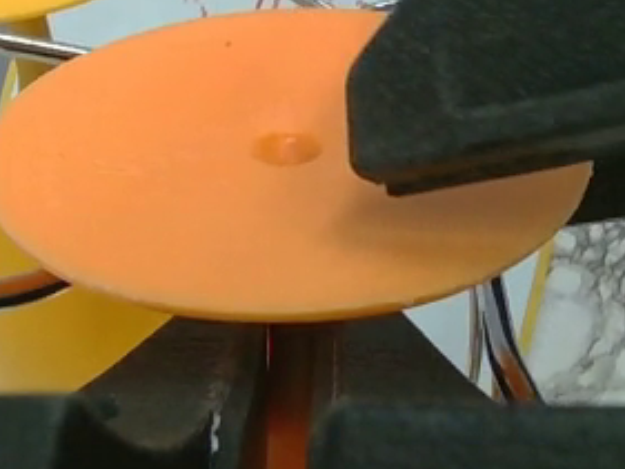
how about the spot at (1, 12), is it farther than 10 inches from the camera Nope.
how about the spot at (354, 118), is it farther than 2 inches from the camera Yep.
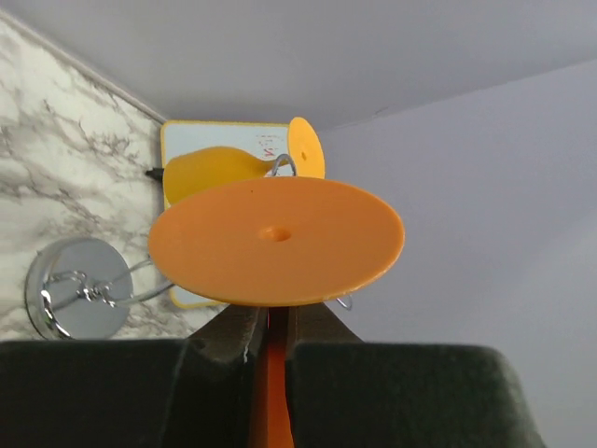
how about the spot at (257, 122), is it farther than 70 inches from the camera Nope.
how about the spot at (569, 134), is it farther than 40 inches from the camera Nope.
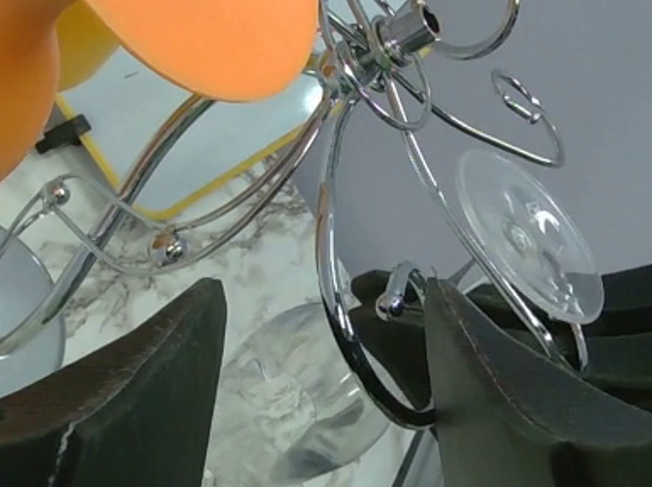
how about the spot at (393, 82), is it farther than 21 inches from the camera Nope.
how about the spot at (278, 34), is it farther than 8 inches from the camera Nope.
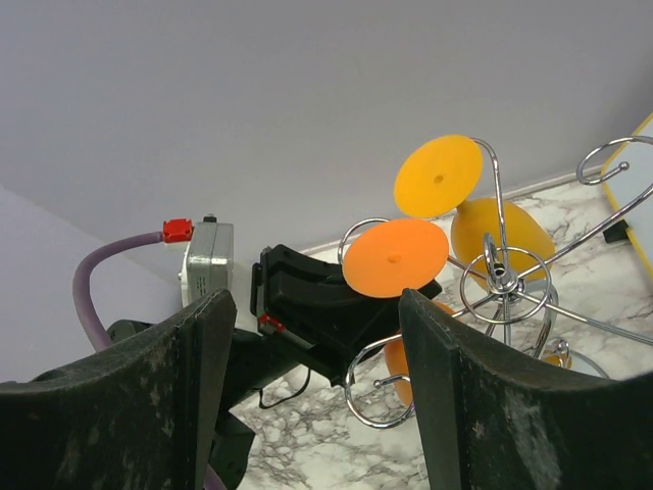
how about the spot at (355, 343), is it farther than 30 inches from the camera Nope.
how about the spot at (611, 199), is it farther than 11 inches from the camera Yep.
